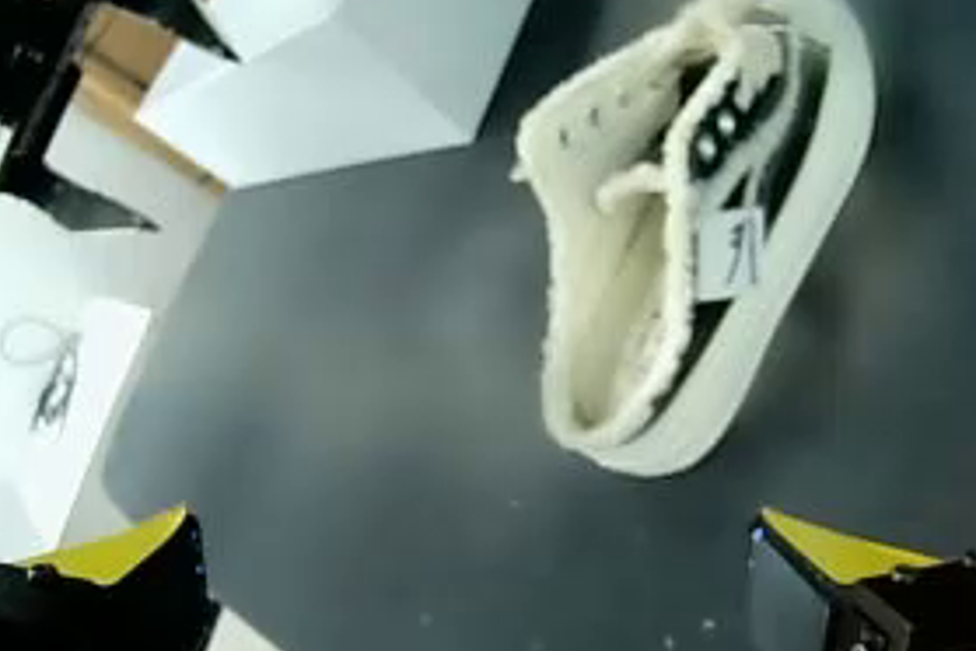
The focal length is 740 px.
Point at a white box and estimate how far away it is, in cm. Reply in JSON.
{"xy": [372, 12], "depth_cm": 46.1}
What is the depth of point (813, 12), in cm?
30.2
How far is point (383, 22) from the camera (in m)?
0.466
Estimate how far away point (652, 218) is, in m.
0.321
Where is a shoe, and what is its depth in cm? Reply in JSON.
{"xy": [690, 169], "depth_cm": 26.4}
